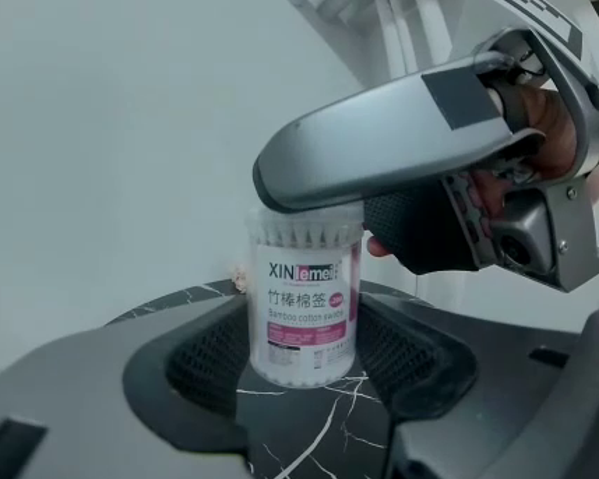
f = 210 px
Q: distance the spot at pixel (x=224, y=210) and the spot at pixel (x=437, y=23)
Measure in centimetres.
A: 114.7 cm
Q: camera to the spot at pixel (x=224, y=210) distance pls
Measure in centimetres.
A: 72.7 cm
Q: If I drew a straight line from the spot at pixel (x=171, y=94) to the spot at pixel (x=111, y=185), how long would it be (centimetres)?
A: 36.8 cm
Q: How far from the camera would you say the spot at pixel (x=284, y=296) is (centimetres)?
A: 8.3 cm
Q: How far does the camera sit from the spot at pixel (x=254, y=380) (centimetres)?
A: 33.8 cm
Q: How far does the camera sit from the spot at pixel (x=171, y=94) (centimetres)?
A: 55.3 cm
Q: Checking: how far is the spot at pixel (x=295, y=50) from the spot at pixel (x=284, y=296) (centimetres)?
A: 115.2 cm
